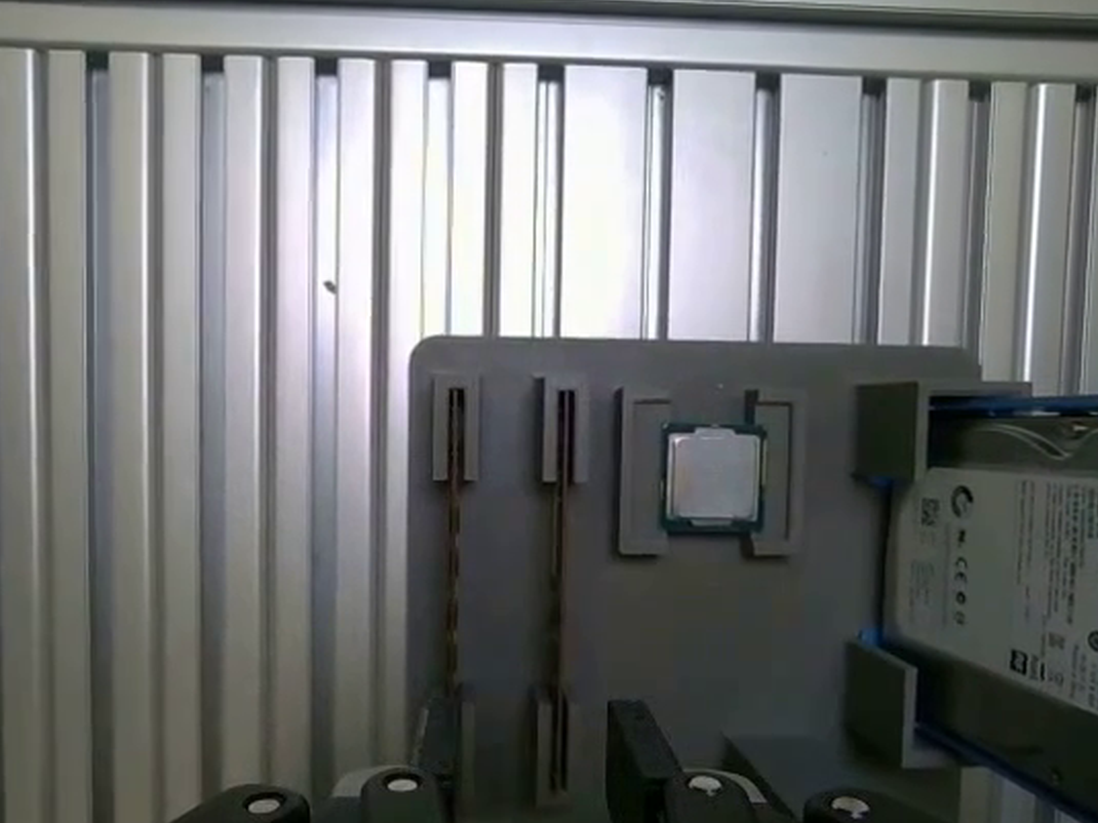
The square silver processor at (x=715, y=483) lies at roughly 10.9 in from the camera.
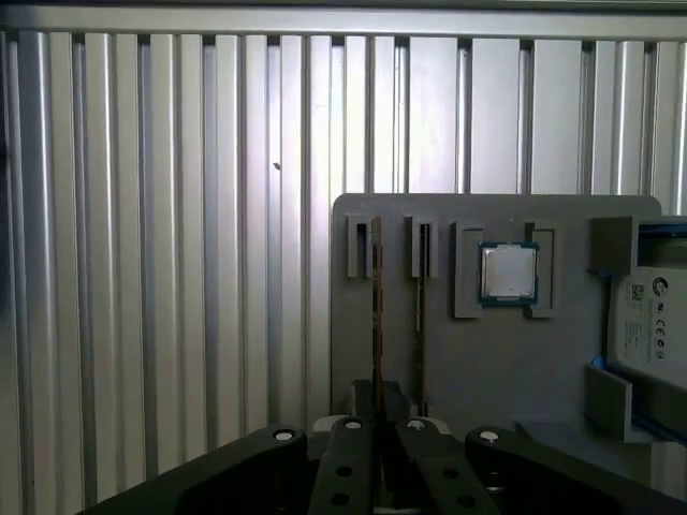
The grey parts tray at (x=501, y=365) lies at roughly 10.3 in from the camera.
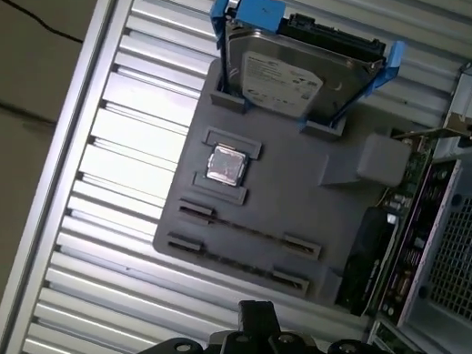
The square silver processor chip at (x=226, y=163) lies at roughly 13.8 in from the camera.
